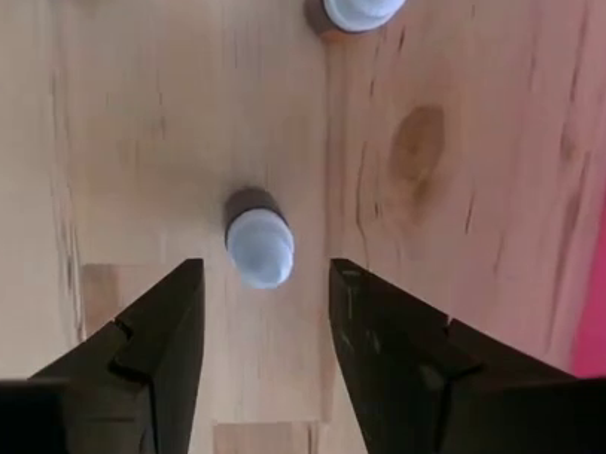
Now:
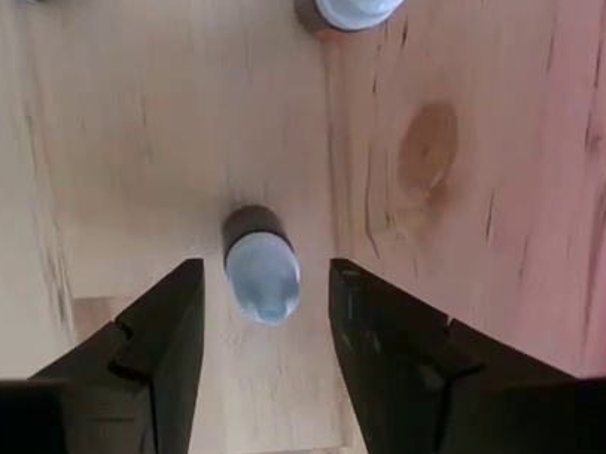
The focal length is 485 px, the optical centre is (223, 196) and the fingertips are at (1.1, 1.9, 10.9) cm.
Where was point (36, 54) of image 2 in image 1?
[64, 36]
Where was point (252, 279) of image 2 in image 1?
[250, 250]
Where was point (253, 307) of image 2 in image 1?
[251, 273]
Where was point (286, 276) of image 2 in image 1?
[282, 248]
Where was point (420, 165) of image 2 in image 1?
[409, 162]
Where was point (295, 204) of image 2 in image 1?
[292, 188]
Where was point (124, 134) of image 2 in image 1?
[140, 116]
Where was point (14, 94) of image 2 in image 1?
[41, 73]
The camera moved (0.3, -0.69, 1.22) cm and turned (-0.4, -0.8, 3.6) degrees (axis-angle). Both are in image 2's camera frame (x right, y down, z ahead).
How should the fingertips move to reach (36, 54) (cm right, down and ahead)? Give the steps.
Same point in image 1: (64, 36)
Lens distortion: small
Without the rotation = (64, 36) rotated by (0.4, 0.8, -3.6) degrees = (61, 43)
Disparity in x = 61 - 36 = 25 px
Pixels from centre = 61 - 223 = -162 px
Depth = (focal length · move right - pixels from centre · move ahead) / disparity = (485 · 0.3 - (-162) · 1.22) / 25 = (145.5 - (-197.64)) / 25 = 343.14 / 25 = 13.7 cm
Right of the camera = (x - centre x) · depth / focal length = (36 - 223) · 13.7 / 485 = -5.3 cm
Down from the camera = (y - centre y) · depth / focal length = (54 - 196) · 13.7 / 485 = -4.0 cm
From the fingertips = (right, down, depth) - fingertips = (-5.3, -4.0, 13.7) - (1.1, 1.9, 10.9) = (-6.4, -5.9, 2.8) cm
Between the fingers? no
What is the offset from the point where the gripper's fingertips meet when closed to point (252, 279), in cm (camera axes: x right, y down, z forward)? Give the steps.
Same point in image 1: (250, 250)
Lens distortion: small
Without the rotation = (250, 250) rotated by (0.4, 0.8, -3.6) degrees = (260, 245)
Disparity in y = 245 - 279 = -34 px
Pixels from centre = 245 - 196 = 49 px
Depth = (focal length · move down - pixels from centre · move ahead) / disparity = (485 · (-0.69) - 49 · 1.22) / (-34) = (-334.65 - 59.78) / (-34) = -394.43 / (-34) = 11.6 cm
Right of the camera = (x - centre x) · depth / focal length = (252 - 223) · 11.6 / 485 = 0.7 cm
Down from the camera = (y - centre y) · depth / focal length = (279 - 196) · 11.6 / 485 = 2.0 cm
From the fingertips = (right, down, depth) - fingertips = (0.7, 2.0, 11.6) - (1.1, 1.9, 10.9) = (-0.4, 0.1, 0.7) cm
Between the fingers? maybe
